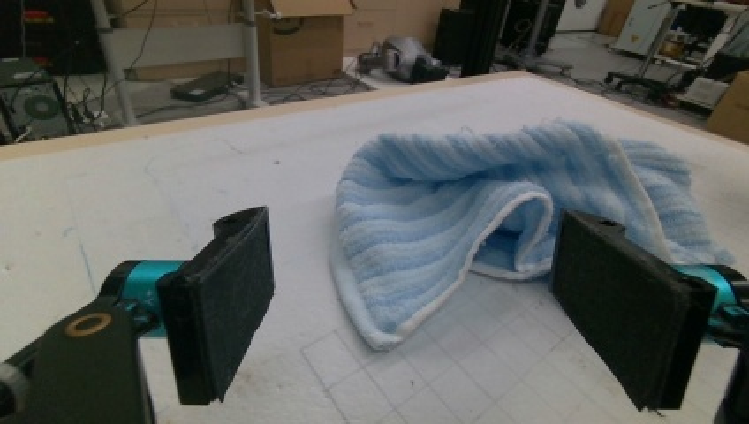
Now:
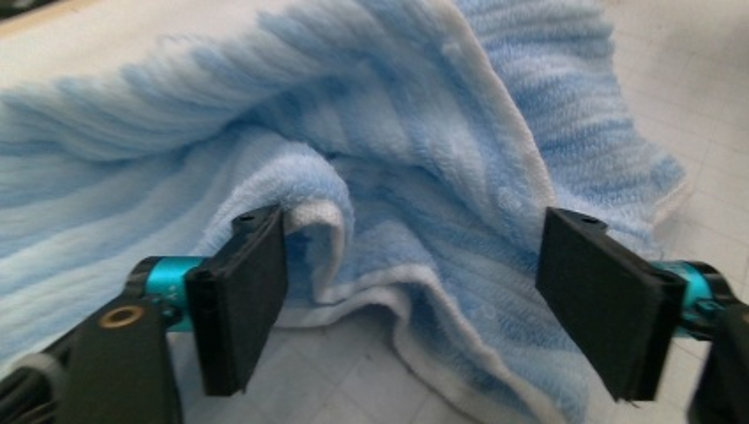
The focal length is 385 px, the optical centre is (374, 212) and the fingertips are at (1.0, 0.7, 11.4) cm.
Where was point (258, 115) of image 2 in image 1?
[487, 174]
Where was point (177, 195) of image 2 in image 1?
[432, 204]
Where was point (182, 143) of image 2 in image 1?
[444, 179]
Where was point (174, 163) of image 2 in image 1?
[431, 188]
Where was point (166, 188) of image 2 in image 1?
[427, 199]
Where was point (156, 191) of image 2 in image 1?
[421, 200]
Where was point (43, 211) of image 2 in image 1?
[372, 193]
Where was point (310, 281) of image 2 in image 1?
[513, 255]
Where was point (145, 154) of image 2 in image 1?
[423, 179]
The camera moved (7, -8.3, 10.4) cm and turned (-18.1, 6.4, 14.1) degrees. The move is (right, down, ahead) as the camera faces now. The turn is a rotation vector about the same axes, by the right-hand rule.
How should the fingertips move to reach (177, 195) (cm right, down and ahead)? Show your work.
Same point in image 1: (432, 204)
Lens distortion: small
Corrected for the turn = (432, 204) rotated by (18.1, -6.4, -14.1) degrees = (371, 69)
Disparity in x = 371 - 177 = 194 px
Pixels from centre = 371 - 374 = -3 px
Depth = (focal length * move right - pixels from centre * move ahead) / disparity = (385 * 7 - (-3) * 10.4) / 194 = (2695 - (-31.2)) / 194 = 2726.2 / 194 = 14.1 cm
Right of the camera = (x - centre x) * depth / focal length = (177 - 374) * 14.1 / 385 = -7.2 cm
Down from the camera = (y - centre y) * depth / focal length = (195 - 212) * 14.1 / 385 = -0.6 cm
From the fingertips = (right, down, depth) - fingertips = (-7.2, -0.6, 14.1) - (1.0, 0.7, 11.4) = (-8.2, -1.3, 2.7) cm
Would closing now pinch that exact spot? no
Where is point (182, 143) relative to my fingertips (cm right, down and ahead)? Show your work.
Same point in image 1: (444, 179)
Lens distortion: small
Corrected for the turn = (444, 179) rotated by (18.1, -6.4, -14.1) degrees = (378, 39)
Disparity in x = 378 - 182 = 196 px
Pixels from centre = 378 - 374 = 4 px
Depth = (focal length * move right - pixels from centre * move ahead) / disparity = (385 * 7 - 4 * 10.4) / 196 = (2695 - 41.6) / 196 = 2653.4 / 196 = 13.5 cm
Right of the camera = (x - centre x) * depth / focal length = (182 - 374) * 13.5 / 385 = -6.7 cm
Down from the camera = (y - centre y) * depth / focal length = (143 - 212) * 13.5 / 385 = -2.4 cm
From the fingertips = (right, down, depth) - fingertips = (-6.7, -2.4, 13.5) - (1.0, 0.7, 11.4) = (-7.7, -3.1, 2.1) cm
Would closing now pinch that exact spot? no
